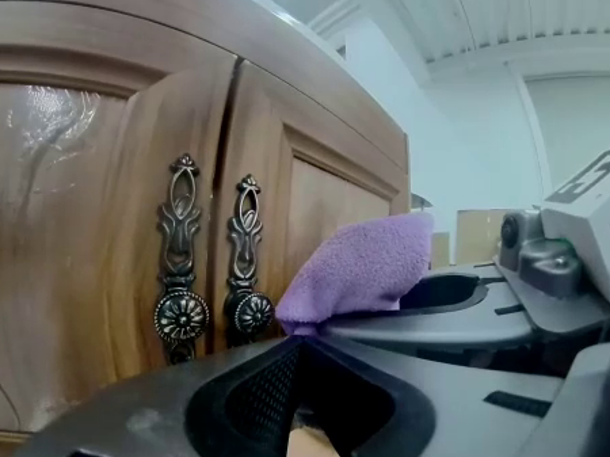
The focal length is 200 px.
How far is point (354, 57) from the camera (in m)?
2.687
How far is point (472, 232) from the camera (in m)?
1.630
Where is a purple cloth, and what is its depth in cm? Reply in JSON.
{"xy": [362, 270], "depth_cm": 9.7}
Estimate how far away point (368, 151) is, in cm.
20.5
